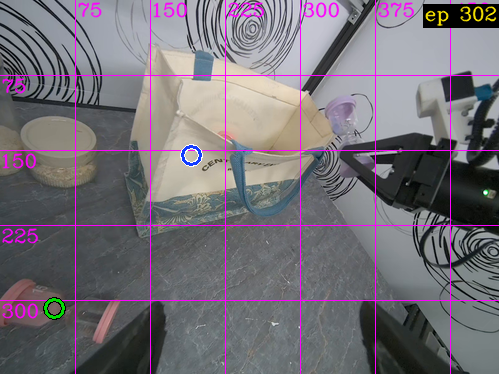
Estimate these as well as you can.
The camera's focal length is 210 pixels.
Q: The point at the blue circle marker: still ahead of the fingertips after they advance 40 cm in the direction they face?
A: no
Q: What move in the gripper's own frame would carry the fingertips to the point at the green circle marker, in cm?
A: left by 24 cm; down by 13 cm; forward by 9 cm
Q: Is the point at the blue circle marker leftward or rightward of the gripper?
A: left
